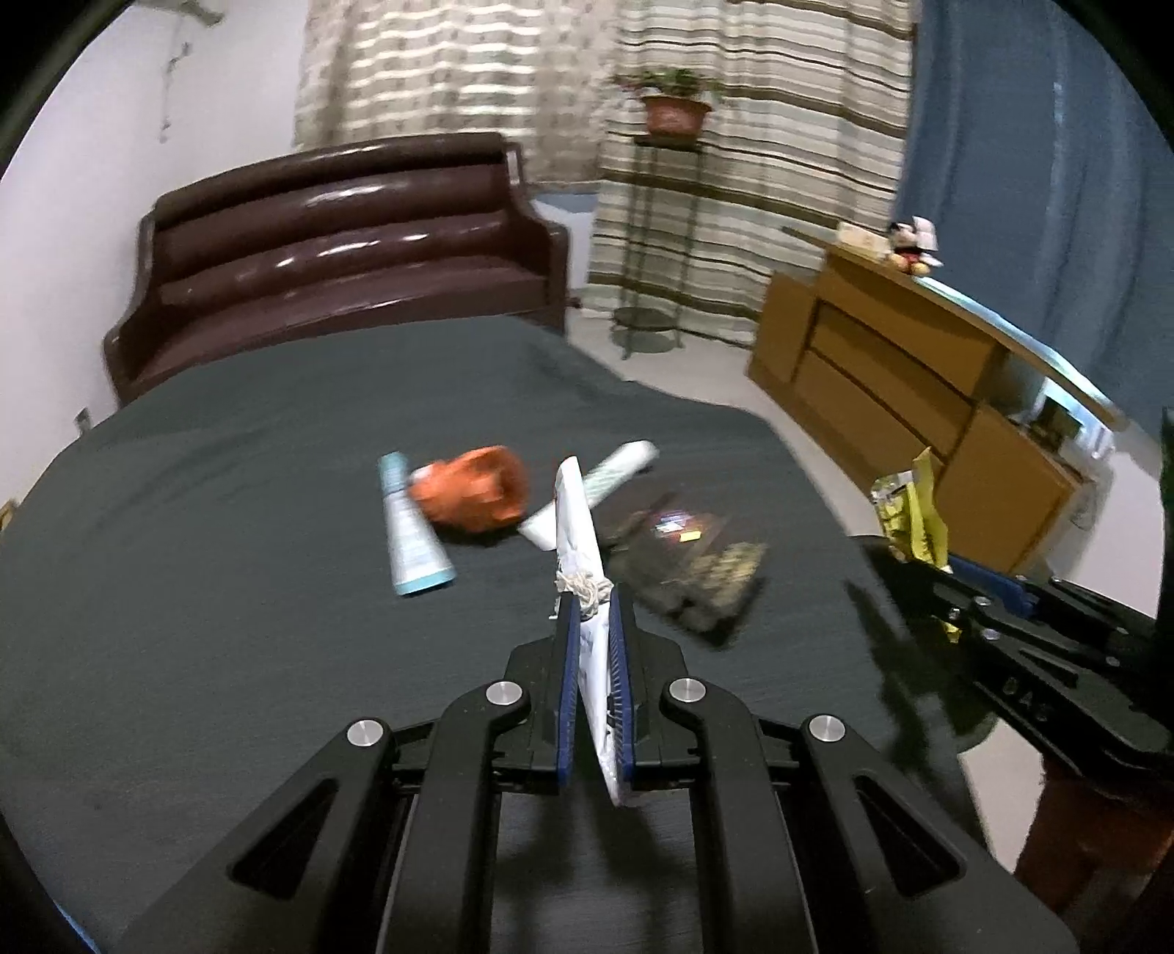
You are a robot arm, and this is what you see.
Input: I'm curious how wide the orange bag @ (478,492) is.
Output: roughly 3.8cm
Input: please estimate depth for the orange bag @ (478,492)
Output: roughly 20.5cm
